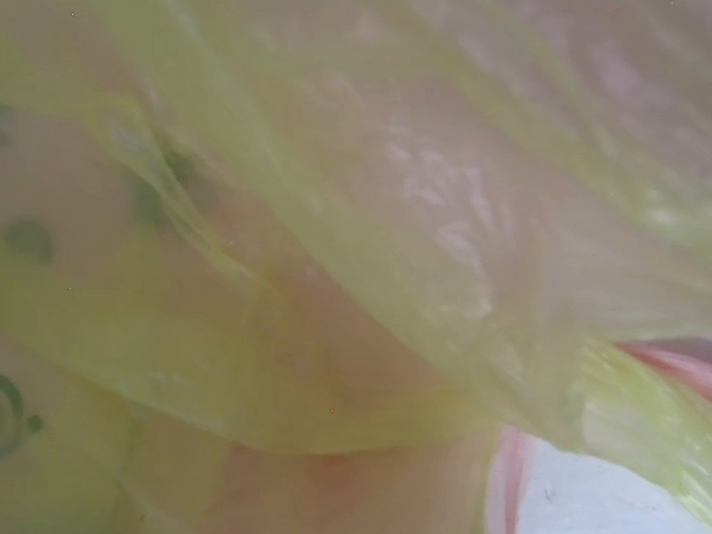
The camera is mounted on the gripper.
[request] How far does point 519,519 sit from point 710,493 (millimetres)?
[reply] 47 millimeters.
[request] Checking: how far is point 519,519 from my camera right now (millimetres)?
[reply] 126 millimeters.
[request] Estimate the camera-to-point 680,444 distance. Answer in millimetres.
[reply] 125 millimeters.
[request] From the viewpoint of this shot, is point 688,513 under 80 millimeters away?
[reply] No.
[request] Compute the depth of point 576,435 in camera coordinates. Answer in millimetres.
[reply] 127 millimeters.
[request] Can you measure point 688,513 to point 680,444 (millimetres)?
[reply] 17 millimeters.
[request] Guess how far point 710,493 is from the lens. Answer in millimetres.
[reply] 124 millimeters.
